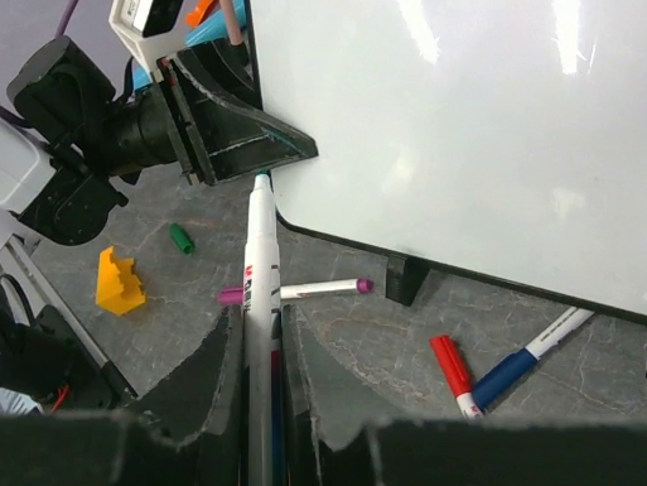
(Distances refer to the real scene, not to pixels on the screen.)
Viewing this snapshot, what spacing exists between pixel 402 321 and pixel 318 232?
10.2cm

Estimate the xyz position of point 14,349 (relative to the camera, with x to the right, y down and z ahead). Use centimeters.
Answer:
(-27.6, 9.5, 45.8)

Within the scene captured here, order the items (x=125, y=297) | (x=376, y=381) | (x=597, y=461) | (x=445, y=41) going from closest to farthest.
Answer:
(x=597, y=461) < (x=445, y=41) < (x=376, y=381) < (x=125, y=297)

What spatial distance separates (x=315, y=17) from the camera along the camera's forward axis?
0.369m

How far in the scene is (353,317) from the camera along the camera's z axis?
39.8 cm

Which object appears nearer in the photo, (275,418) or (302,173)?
(275,418)

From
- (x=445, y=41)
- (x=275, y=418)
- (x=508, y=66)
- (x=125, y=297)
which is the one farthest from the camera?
(x=125, y=297)

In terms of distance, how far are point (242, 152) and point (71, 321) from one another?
1.040 feet

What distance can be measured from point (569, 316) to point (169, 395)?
0.940 feet

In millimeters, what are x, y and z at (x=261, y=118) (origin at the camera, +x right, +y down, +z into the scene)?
(-45, -89, 387)

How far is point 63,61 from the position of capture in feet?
1.259

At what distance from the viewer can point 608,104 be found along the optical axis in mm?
251

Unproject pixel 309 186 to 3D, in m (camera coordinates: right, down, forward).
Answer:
(-0.012, -0.044, 0.425)

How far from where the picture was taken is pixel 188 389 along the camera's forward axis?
8.5cm

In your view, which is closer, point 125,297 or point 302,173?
point 302,173

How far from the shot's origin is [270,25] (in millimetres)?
405

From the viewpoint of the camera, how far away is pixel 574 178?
0.271 m

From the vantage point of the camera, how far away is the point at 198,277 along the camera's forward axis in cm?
50.4

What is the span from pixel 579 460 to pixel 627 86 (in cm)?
25.1

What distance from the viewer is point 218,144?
15.84 inches

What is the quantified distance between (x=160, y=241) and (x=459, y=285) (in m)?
0.326

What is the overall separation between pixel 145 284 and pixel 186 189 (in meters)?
0.111
